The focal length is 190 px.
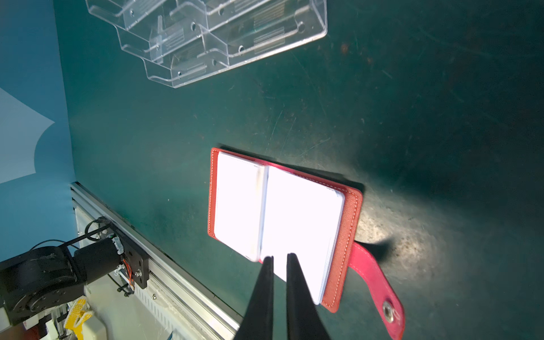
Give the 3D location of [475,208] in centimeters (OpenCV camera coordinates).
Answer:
(12.1, 2.6, 11.3)

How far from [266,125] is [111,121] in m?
0.35

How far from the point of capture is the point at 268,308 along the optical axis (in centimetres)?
7.1

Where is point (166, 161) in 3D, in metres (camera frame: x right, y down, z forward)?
(-0.152, -0.001, 0.276)

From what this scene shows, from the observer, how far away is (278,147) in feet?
0.58

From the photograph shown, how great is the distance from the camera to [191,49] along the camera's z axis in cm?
21.3

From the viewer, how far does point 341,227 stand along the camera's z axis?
0.498ft

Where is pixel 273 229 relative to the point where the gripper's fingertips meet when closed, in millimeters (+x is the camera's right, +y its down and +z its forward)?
(1, 10, 90)

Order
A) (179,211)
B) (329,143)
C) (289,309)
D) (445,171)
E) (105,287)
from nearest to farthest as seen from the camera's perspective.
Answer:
1. (289,309)
2. (445,171)
3. (329,143)
4. (179,211)
5. (105,287)

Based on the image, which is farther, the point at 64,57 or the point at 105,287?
the point at 105,287

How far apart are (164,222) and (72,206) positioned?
1.623 feet

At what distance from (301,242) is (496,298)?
0.12 metres

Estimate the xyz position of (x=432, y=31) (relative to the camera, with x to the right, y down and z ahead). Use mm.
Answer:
(96, -72, 113)

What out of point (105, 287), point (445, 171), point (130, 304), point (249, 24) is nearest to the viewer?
point (445, 171)

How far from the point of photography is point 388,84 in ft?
0.42

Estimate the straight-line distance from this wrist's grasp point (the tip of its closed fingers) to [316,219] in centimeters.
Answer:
7.5

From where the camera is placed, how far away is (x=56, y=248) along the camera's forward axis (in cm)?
33.0

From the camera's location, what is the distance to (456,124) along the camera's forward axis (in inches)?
4.43

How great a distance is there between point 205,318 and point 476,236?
1.060 ft

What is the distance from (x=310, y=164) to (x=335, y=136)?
2.9 cm

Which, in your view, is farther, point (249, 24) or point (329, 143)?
point (249, 24)

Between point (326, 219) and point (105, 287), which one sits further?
point (105, 287)

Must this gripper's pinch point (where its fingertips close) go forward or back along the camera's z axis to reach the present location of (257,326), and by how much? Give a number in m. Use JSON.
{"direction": "back", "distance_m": 0.032}

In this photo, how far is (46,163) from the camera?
494 mm

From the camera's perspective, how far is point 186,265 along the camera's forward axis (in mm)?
288

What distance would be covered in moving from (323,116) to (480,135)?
91 mm

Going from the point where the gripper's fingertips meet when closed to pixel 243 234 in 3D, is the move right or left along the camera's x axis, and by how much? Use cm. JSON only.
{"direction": "left", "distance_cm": 3.0}
